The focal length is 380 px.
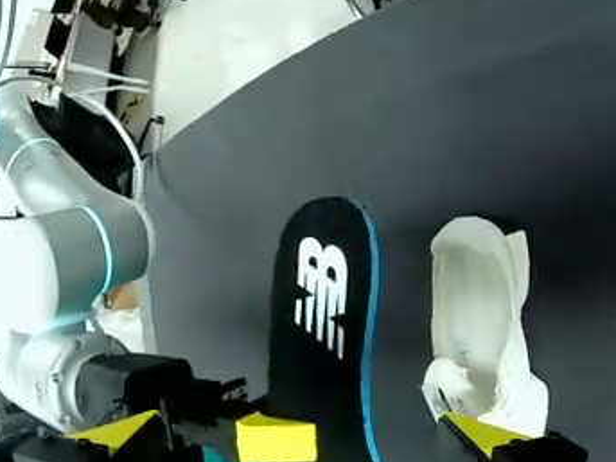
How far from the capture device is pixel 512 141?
0.36 m

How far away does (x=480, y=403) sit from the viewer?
28.1cm

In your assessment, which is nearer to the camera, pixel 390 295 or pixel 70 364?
pixel 70 364

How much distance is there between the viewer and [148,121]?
8.317 ft

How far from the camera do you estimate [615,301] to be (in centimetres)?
28.1

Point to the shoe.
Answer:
(484, 322)

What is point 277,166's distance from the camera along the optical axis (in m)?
0.60

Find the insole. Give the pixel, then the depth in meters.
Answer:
(333,356), 0.171 meters

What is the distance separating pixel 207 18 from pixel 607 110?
2641mm

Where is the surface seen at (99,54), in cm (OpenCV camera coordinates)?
(-198.8, -177.5, 301.3)

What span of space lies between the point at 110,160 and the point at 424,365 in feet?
7.18

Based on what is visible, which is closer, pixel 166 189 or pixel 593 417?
pixel 593 417

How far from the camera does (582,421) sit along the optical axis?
28.5 centimetres

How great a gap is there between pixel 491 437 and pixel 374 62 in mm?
503

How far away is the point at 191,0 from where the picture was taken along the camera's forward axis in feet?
8.23

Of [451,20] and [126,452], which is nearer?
[126,452]

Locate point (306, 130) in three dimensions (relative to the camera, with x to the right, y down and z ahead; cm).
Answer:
(-0.2, -15.2, 56.0)

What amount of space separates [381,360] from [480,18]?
1.486 ft

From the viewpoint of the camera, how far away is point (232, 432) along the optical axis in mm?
170
